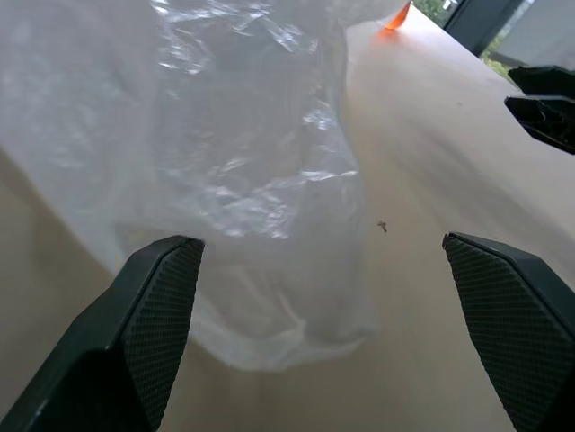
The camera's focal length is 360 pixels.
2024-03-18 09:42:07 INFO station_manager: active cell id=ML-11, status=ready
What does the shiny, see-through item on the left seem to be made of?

Thin, clear plastic

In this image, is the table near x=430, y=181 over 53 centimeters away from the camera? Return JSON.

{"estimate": false}

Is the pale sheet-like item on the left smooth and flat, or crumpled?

It is crumpled, with visible creases and wrinkles.

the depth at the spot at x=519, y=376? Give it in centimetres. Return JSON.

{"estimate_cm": 7.0}

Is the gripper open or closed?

The gripper is open, with its two fingers spread wide apart.

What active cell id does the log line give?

ML-11

